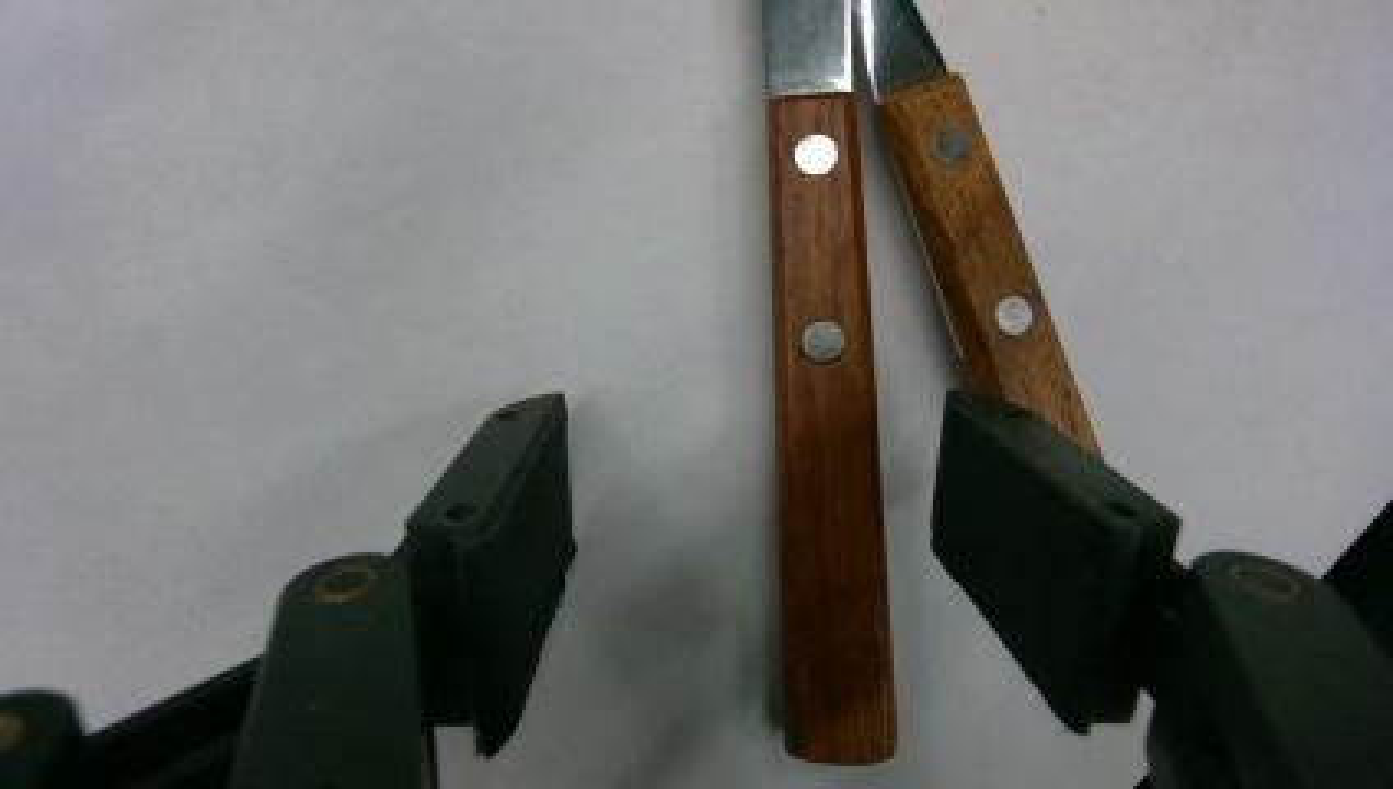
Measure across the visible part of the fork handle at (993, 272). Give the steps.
Real size: about 1.3 cm
Endpoints: (941, 291), (1025, 261)
Apparent size = sqrt((1025 - 941)^2 + (291 - 261)^2) = 89 px
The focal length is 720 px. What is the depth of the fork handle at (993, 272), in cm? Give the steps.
Distance = focal length * real size / apparent size = 720 * 1.3 / 89 = 10.5 cm
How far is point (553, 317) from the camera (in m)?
0.111
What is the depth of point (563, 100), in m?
0.113
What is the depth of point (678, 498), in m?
0.113
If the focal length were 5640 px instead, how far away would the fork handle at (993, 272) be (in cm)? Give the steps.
Distance = focal length * real size / apparent size = 5640 * 1.3 / 89 = 82.4 cm
